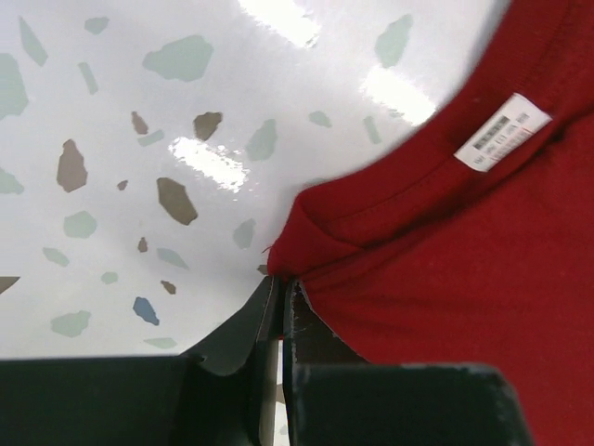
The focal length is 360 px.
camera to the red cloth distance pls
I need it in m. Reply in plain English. Its depth is about 0.146 meters.
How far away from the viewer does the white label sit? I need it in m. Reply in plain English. Roughly 0.123 meters.
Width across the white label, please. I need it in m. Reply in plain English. 0.014 meters
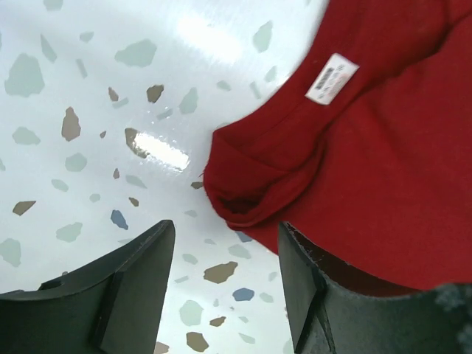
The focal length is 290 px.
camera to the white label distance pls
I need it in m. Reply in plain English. Its depth is about 0.162 meters.
